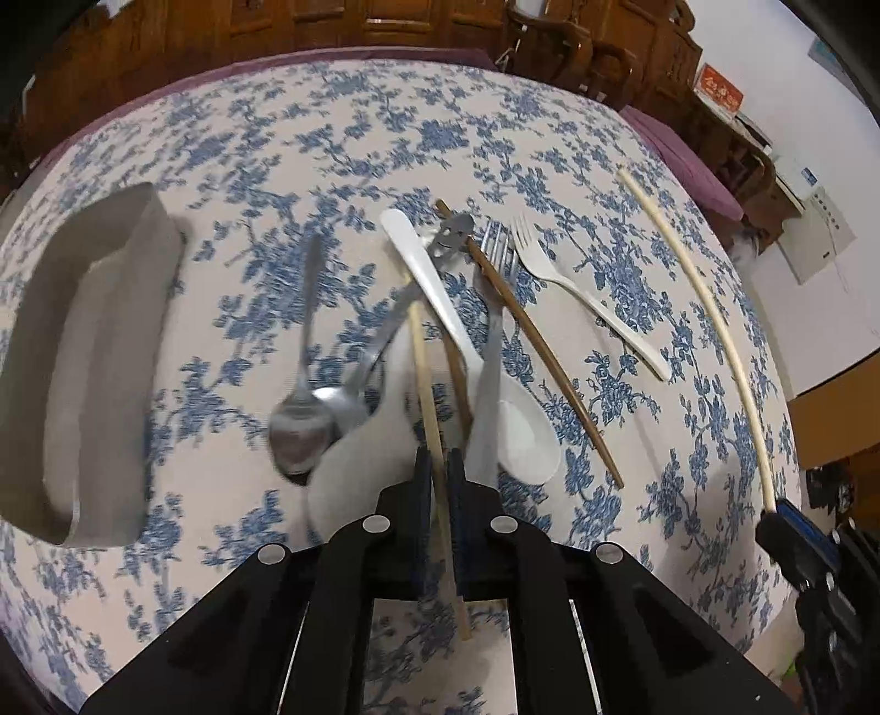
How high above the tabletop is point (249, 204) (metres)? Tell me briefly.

Its height is 0.000 metres.

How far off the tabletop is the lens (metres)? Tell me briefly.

It's 0.155 metres up.

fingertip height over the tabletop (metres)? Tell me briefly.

The drop is 0.023 metres.

